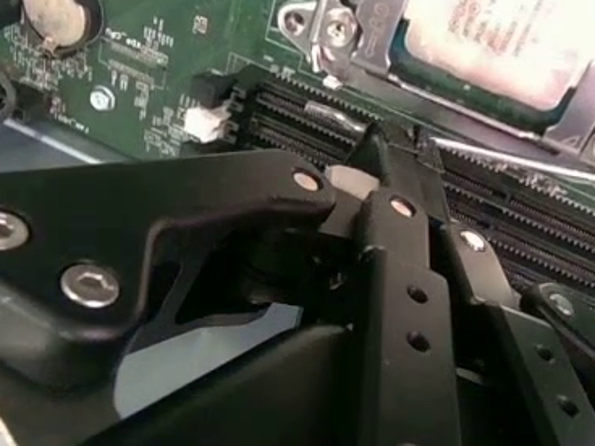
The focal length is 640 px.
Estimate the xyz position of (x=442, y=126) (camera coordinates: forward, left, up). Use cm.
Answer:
(15.8, -3.6, 2.4)

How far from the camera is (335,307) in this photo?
0.102 m

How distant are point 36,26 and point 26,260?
0.137m

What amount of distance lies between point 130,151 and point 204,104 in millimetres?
52

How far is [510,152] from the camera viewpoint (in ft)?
0.509

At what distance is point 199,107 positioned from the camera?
16.7cm

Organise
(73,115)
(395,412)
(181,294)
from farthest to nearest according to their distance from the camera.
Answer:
(73,115) → (181,294) → (395,412)

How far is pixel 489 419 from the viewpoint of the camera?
0.084m

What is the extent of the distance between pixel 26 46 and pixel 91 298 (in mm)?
154

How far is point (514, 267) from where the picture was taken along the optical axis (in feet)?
0.563

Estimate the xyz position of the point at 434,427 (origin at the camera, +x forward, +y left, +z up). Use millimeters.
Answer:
(69, -15, -22)

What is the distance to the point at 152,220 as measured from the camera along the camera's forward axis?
0.085 m

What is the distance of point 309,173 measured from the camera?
11.4 centimetres

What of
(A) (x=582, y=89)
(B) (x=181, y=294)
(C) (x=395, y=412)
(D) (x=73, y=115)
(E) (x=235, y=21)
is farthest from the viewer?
(D) (x=73, y=115)

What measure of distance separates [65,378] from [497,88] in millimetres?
111

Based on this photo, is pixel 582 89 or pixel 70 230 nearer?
pixel 70 230

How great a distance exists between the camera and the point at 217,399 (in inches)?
2.79

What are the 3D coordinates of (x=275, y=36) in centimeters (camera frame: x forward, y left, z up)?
(16.5, 0.5, 4.8)

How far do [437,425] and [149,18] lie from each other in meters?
0.144

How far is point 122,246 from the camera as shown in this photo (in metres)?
0.078

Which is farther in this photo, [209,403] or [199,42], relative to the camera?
[199,42]

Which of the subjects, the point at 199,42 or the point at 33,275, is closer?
the point at 33,275

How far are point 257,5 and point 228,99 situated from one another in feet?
0.082
